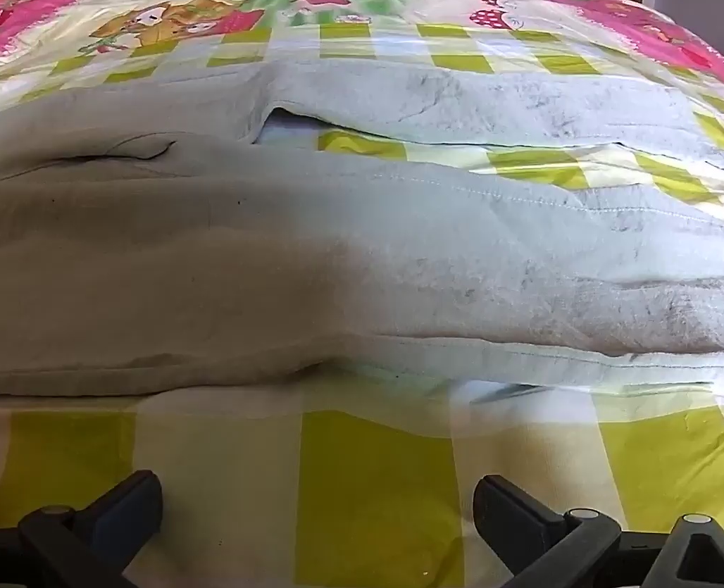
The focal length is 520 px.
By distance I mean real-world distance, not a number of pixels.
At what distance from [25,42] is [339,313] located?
96.4cm

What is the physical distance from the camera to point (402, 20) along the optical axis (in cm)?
69.2

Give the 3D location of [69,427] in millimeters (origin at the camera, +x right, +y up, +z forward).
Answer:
(-112, -49, 173)

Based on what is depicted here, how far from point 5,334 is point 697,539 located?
0.250m

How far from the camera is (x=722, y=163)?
414 mm

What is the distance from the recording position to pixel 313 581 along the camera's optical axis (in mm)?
145

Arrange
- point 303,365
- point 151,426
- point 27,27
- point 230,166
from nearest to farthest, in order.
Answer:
point 151,426, point 303,365, point 230,166, point 27,27

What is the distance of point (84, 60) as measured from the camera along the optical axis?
62.0 centimetres

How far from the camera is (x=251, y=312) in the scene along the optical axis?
22.2 cm

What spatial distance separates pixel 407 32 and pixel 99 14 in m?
0.655

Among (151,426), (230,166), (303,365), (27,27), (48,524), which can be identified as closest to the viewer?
(48,524)

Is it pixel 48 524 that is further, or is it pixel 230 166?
pixel 230 166

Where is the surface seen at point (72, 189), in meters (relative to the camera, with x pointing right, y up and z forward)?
(-0.165, 0.065, 0.268)

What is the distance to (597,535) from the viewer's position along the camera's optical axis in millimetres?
79

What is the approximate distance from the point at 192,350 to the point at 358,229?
4.40 inches

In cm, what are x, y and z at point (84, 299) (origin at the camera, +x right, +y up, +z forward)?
(-12.6, 0.0, 21.5)

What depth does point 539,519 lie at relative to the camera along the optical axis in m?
0.098

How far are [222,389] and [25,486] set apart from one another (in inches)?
3.39

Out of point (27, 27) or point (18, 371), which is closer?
point (18, 371)

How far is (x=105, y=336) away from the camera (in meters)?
0.201

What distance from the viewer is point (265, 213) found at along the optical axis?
27.4cm

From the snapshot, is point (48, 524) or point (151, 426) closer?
point (48, 524)

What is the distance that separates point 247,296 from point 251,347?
0.031 meters
